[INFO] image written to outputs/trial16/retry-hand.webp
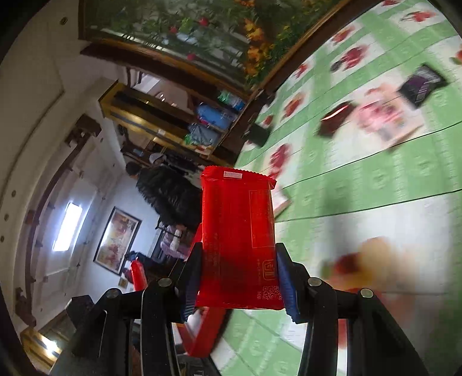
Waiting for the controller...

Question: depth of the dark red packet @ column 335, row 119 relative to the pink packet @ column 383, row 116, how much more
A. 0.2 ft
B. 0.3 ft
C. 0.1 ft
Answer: B

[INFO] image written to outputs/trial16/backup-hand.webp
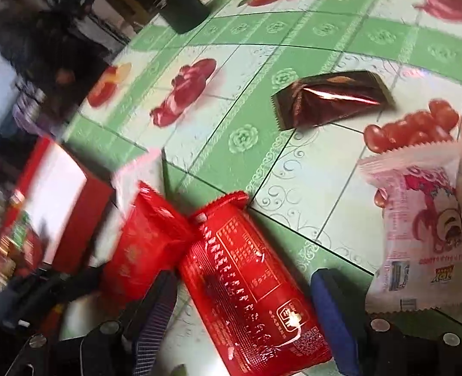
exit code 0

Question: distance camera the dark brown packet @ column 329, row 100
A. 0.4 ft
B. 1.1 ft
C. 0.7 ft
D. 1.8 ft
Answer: A

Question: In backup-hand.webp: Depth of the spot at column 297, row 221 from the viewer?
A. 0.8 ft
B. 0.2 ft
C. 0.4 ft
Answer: C

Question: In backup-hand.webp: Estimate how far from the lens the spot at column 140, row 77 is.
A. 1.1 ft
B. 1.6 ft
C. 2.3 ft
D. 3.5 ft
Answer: A

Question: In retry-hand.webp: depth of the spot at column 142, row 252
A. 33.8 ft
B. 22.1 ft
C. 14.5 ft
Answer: C

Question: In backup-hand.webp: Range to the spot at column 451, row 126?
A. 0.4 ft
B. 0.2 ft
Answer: A

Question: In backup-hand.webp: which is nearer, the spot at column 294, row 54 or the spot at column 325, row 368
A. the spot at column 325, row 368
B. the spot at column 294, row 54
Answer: A

